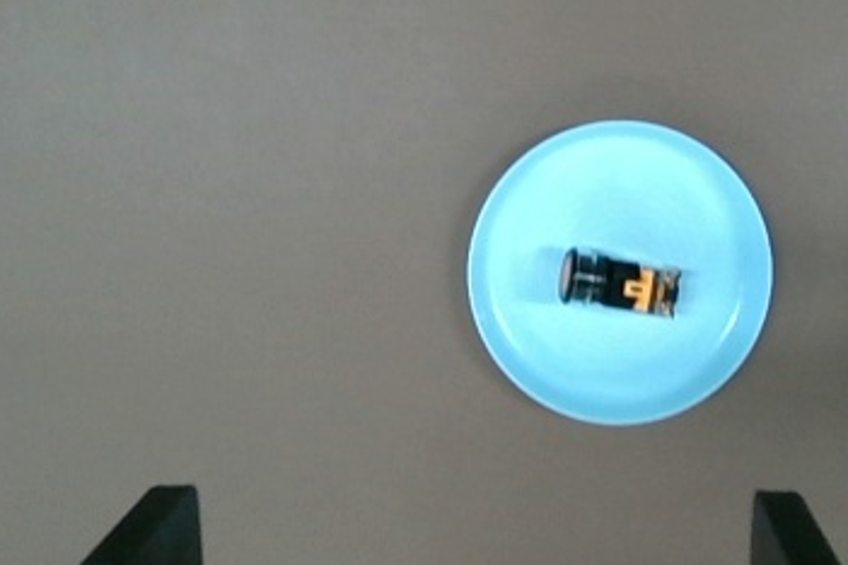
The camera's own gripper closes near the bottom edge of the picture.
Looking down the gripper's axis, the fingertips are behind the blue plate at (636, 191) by 423 mm.
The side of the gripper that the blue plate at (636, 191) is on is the right.
